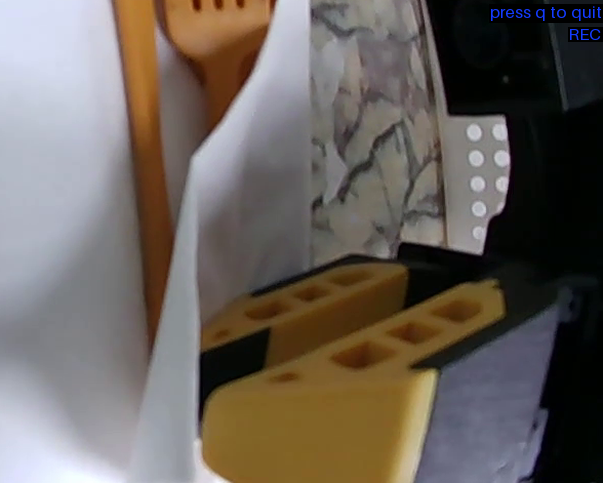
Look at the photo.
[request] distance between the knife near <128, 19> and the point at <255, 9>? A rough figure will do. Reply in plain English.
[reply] The real-world distance between the knife near <128, 19> and the point at <255, 9> is approximately 3 cm.
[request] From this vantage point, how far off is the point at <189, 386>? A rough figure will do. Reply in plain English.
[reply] The estimated depth of the point at <189, 386> from the camera is 12 cm.
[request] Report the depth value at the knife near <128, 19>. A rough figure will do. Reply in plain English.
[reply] The knife near <128, 19> has a depth from the camera of 13 cm.
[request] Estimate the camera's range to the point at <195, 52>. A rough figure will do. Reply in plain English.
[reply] The estimated depth of the point at <195, 52> from the camera is 15 cm.
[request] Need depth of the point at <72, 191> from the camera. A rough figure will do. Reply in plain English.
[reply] Along the camera's viewing axis, the point at <72, 191> is 12 cm out.
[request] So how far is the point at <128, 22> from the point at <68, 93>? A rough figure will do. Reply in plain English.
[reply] Measured point to point, the point at <128, 22> and the point at <68, 93> are 2 cm apart.
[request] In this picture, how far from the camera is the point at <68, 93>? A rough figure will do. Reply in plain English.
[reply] The camera's distance to the point at <68, 93> comes out to 12 cm.
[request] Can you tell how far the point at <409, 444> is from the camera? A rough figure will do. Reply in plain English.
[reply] In this image, the depth of the point at <409, 444> is roughly 11 cm.
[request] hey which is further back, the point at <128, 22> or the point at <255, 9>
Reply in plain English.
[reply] Of the point at <128, 22> and the point at <255, 9>, the more distant from the viewpoint is the point at <255, 9>.
